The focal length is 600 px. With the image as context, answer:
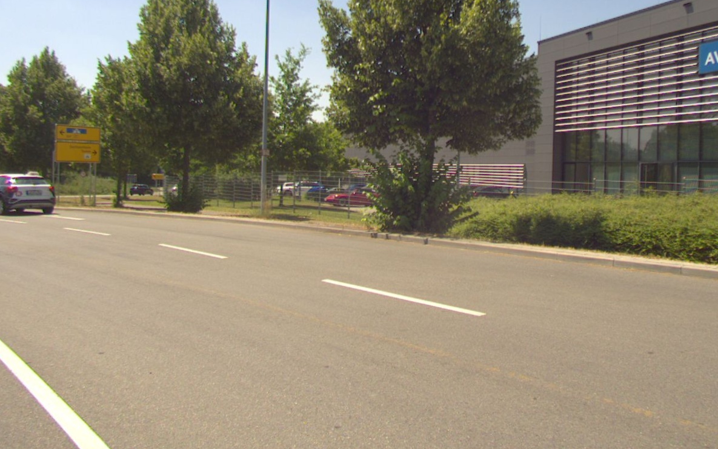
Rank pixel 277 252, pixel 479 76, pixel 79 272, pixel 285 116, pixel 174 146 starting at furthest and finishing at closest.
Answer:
pixel 285 116 → pixel 174 146 → pixel 479 76 → pixel 277 252 → pixel 79 272

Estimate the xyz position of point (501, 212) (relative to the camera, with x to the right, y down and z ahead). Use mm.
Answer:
(4017, -311, 16792)

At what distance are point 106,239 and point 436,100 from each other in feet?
26.7

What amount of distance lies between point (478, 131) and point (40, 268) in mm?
9405

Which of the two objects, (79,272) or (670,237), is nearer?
(79,272)

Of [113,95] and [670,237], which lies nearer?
[670,237]

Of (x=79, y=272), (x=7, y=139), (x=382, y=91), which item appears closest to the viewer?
(x=79, y=272)

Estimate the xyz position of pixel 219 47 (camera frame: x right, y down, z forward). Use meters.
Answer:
(-5.76, -7.13, 24.99)

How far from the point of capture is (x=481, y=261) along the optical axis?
31.5 feet

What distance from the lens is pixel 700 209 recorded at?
12760 millimetres

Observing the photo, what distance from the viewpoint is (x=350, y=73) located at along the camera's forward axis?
46.6 ft

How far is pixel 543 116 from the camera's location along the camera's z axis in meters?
13.9

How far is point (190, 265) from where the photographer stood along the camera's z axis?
9921mm

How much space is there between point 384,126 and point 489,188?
6.43m

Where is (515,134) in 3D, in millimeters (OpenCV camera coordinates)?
(3643, -2034, 13734)

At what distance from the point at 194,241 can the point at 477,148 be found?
7134 millimetres

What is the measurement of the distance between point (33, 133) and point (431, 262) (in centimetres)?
4508

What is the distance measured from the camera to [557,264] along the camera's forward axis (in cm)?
890

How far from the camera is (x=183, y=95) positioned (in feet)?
80.2

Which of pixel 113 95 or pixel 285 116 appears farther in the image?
pixel 285 116

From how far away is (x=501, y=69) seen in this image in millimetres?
11800

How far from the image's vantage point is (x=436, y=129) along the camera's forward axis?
1404cm

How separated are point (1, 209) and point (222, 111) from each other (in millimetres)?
8556
